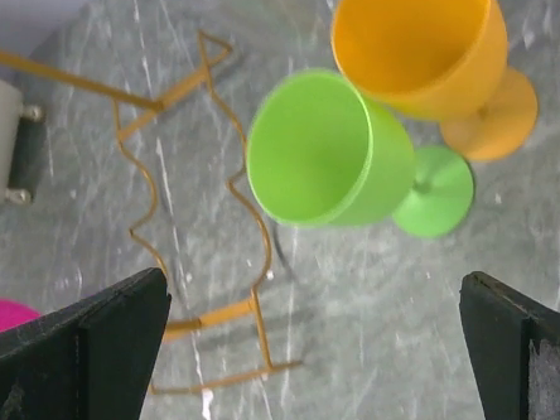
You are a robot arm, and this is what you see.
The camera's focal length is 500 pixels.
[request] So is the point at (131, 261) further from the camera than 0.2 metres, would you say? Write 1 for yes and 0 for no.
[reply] 1
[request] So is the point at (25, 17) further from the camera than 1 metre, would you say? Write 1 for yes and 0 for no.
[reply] 0
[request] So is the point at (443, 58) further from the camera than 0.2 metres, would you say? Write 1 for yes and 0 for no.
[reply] 1
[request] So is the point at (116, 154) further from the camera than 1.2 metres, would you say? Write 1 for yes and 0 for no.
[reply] 0
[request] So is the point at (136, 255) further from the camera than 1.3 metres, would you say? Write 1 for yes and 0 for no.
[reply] 0
